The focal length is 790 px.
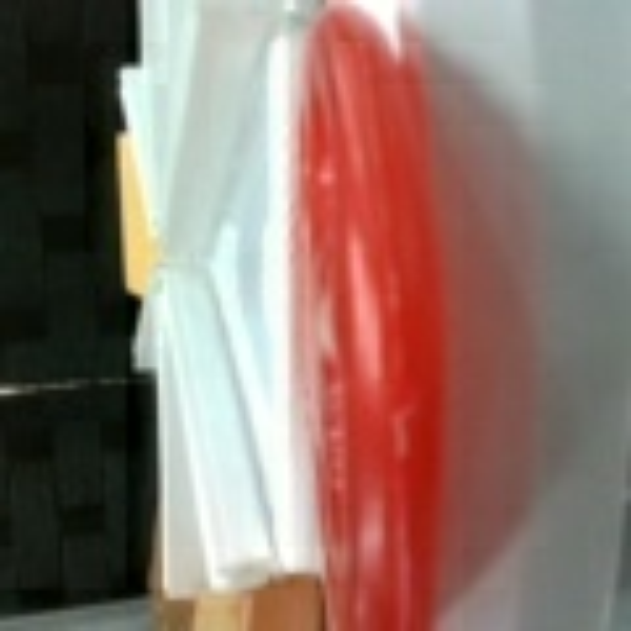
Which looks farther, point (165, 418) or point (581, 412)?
point (165, 418)

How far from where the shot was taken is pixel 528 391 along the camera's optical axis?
0.07 metres

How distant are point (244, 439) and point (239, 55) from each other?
0.07 metres

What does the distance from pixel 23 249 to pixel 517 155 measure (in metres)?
0.60

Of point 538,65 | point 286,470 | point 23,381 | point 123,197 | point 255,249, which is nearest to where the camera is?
point 538,65

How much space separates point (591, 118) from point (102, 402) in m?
0.64

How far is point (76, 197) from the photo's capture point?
0.60 meters

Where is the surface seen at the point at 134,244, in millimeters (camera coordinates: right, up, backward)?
(-82, 38, -317)

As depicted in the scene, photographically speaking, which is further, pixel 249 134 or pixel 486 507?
pixel 249 134

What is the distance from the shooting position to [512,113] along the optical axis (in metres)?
0.07

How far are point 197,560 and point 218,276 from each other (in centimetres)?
7.7

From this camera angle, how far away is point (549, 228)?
0.07 m

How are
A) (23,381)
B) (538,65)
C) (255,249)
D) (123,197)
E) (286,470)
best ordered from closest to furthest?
(538,65)
(286,470)
(255,249)
(123,197)
(23,381)

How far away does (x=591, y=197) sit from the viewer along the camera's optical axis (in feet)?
0.21

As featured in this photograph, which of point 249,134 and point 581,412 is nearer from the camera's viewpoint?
point 581,412

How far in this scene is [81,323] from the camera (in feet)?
2.10

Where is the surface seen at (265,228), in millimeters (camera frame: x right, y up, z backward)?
(-15, 22, -159)

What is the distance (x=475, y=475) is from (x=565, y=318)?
0.01 meters

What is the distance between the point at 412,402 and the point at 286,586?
0.309 feet

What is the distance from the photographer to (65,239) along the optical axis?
0.61m

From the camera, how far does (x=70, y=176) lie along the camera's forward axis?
0.59 m

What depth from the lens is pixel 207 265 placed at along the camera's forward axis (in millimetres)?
183

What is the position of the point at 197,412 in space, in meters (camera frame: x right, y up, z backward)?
(-0.028, -0.014, -0.153)
